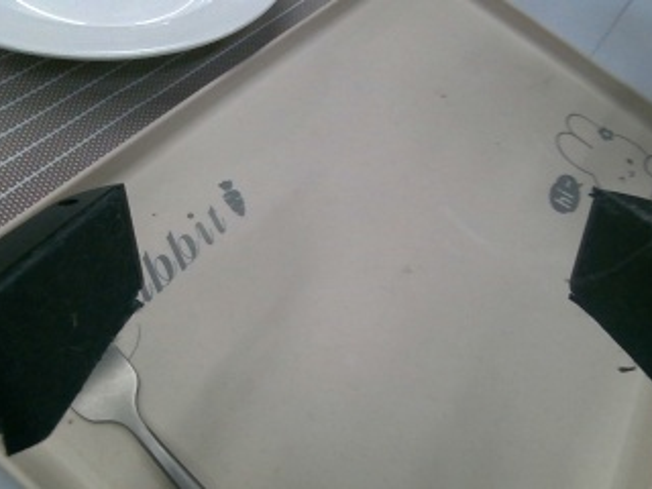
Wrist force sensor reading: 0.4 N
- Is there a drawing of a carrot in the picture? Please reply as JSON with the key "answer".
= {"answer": "yes"}
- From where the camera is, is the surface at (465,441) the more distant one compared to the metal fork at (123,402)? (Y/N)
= Y
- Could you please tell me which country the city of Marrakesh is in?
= Morocco
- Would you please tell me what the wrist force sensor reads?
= It reads 0.4 N.
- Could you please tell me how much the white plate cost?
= I can't tell the plate's price from a photo.
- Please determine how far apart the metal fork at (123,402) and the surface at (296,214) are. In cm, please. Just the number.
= 10.5
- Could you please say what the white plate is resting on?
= The white plate is on a dark striped woven mat.
